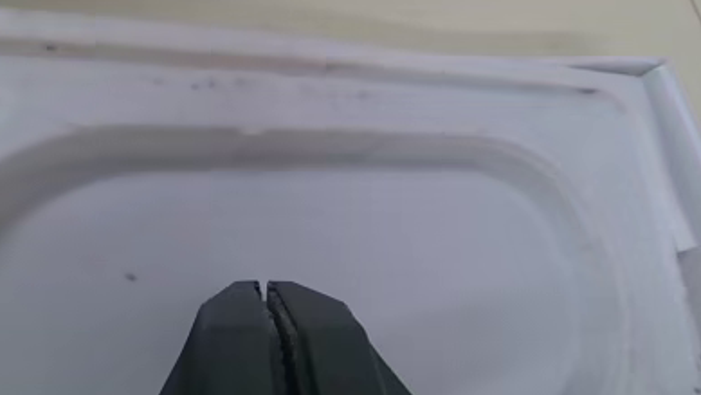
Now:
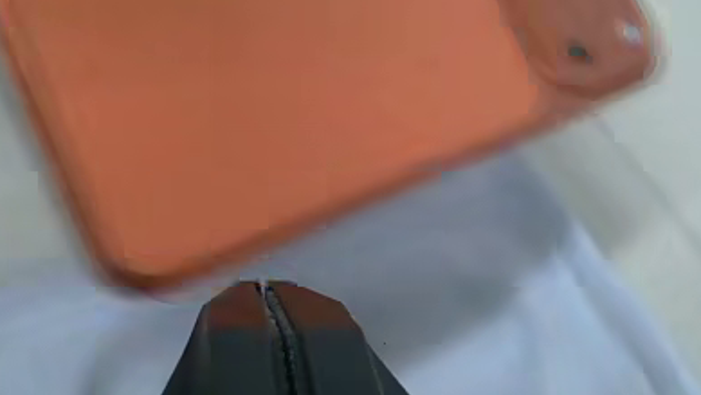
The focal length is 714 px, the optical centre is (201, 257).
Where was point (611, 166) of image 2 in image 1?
out of view
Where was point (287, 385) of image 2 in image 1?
on the gripper
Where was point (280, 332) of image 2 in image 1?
on the gripper
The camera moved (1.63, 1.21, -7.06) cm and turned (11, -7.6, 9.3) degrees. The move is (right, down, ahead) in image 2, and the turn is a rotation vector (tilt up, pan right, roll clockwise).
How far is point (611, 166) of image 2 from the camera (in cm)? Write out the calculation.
Match in image 1: out of view, so can't triangulate
Estimated depth ~ 24.8 cm
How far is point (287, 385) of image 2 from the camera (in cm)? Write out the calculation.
Match in image 1: it moves with the camera, so can't triangulate
Estimated depth ~ 7.2 cm
